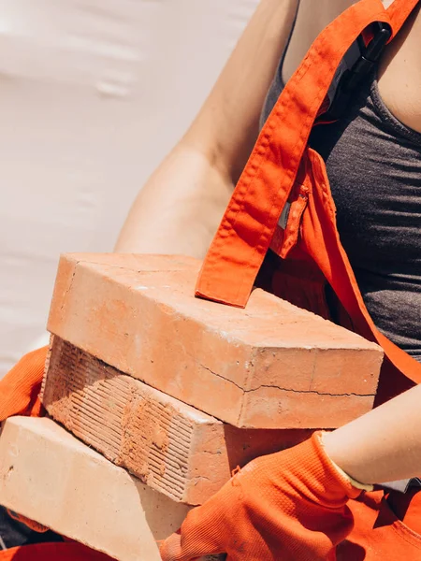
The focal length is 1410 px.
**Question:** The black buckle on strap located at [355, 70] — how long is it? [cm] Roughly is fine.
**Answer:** Roughly 10 cm

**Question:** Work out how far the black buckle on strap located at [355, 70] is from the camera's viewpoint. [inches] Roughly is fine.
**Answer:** Roughly 47 in

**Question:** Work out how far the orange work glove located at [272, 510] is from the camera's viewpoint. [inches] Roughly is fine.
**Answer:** Roughly 44 in

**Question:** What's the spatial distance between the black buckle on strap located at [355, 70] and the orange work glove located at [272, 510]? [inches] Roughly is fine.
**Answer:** Roughly 15 in

